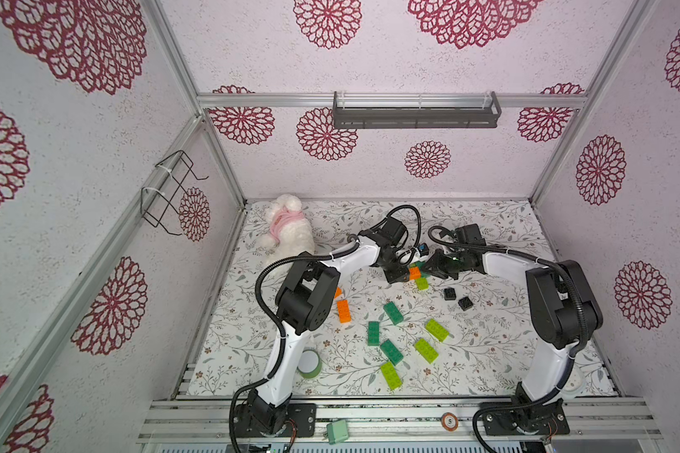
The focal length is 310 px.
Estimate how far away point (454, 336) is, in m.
0.895
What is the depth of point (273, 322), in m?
0.581
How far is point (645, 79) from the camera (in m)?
0.774
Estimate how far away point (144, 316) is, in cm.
75.8
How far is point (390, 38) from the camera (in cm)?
83.0
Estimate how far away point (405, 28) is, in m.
0.806
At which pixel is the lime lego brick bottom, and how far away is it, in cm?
(391, 376), 80.8 cm
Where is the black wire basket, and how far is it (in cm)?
(153, 204), 73.6 cm
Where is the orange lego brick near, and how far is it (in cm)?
(345, 316), 91.6 cm
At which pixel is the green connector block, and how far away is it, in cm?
(338, 427), 73.2 cm
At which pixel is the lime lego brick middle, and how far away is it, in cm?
(434, 328), 89.3 cm
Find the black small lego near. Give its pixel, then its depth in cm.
(465, 304), 94.1 cm
